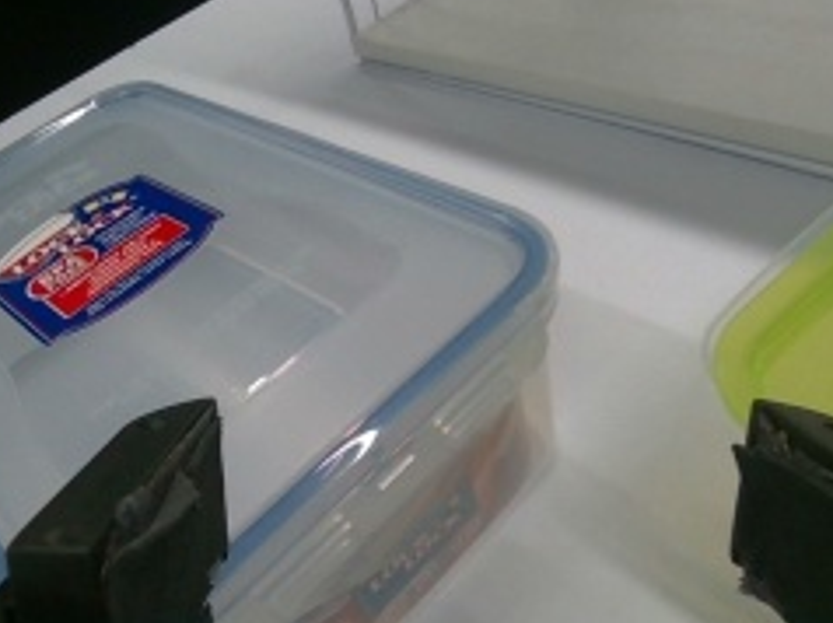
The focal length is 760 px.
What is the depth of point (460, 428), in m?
0.144
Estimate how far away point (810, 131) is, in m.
0.240
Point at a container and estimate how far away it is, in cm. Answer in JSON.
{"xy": [173, 257], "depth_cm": 17.9}
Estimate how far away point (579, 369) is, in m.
0.221
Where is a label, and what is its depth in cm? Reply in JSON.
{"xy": [113, 243], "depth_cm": 18.8}
